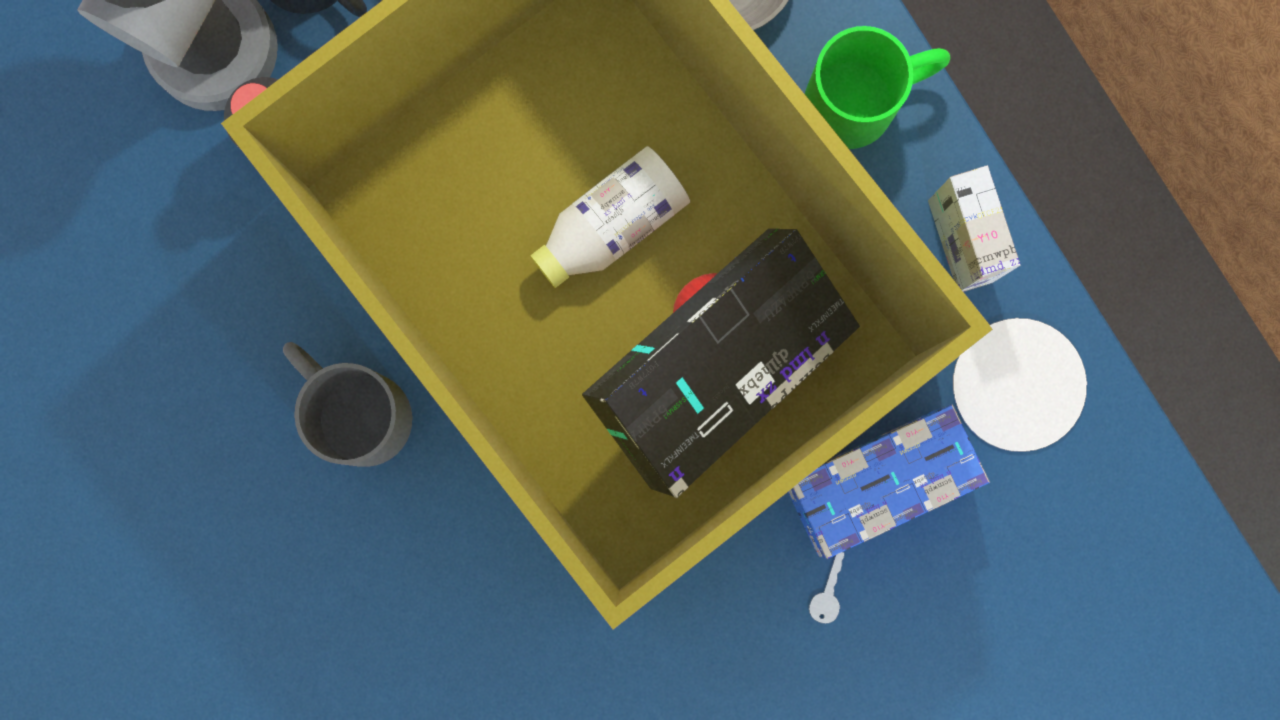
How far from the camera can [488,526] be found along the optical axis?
50.65 inches

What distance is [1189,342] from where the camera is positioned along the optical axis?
201.8 cm

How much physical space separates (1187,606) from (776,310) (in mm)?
387

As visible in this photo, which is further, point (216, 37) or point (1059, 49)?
point (1059, 49)

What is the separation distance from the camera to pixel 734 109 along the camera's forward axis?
1258mm

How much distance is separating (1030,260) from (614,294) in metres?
0.31

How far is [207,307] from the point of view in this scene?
4.265 feet

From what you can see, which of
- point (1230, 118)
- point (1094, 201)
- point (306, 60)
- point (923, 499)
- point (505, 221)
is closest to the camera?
point (306, 60)

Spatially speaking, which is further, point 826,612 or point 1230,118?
point 1230,118

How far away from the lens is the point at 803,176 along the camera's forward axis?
1208 millimetres

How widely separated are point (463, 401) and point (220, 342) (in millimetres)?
248

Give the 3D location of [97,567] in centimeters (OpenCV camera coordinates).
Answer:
(-40.2, 15.4, 128.4)

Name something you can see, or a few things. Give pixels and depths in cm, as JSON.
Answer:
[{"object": "key", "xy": [827, 598], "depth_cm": 127.9}, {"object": "box", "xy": [973, 229], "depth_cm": 120.7}]

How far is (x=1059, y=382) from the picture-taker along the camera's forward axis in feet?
4.24

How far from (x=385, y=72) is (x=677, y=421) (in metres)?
0.31

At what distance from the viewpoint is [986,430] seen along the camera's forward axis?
4.226 ft

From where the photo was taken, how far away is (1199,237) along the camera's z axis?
6.654 ft

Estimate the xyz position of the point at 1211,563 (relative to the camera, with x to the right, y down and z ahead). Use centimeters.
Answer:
(42.4, 15.1, 128.4)
